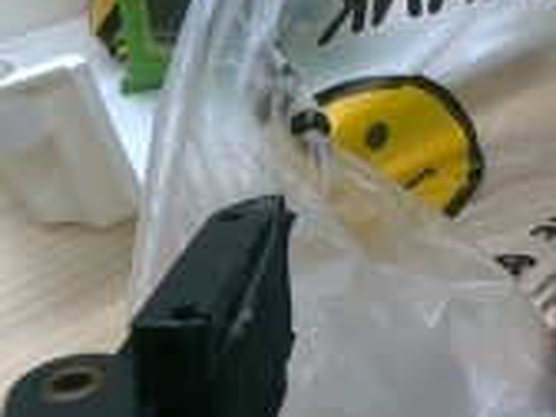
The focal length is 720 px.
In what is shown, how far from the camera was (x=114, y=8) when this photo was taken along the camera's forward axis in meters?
0.347

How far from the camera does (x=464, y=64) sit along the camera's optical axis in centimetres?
29.0

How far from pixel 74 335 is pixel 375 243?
0.409 feet

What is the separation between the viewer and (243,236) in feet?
0.300

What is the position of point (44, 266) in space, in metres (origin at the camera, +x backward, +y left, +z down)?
(-0.282, 0.083, 0.021)

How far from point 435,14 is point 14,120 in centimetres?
15.4

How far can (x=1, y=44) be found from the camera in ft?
1.313

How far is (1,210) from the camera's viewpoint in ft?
1.004

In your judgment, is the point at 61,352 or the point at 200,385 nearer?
the point at 200,385

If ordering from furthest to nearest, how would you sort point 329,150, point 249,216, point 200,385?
point 329,150
point 249,216
point 200,385

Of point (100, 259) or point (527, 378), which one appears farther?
point (100, 259)

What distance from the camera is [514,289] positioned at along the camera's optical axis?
169 mm

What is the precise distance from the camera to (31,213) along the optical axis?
0.304 m

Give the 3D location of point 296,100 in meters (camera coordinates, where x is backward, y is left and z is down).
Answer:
(-0.188, -0.005, -0.028)

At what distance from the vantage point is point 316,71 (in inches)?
10.32

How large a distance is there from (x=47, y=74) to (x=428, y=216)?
12.2cm

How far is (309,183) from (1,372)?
0.429 feet

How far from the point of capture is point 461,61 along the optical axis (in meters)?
0.289

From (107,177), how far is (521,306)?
0.507 ft

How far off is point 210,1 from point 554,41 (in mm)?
183

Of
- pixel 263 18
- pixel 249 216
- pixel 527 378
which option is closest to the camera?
pixel 249 216

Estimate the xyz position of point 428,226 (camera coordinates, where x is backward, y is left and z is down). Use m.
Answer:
(-0.179, -0.038, 0.005)

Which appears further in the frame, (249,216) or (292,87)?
(292,87)
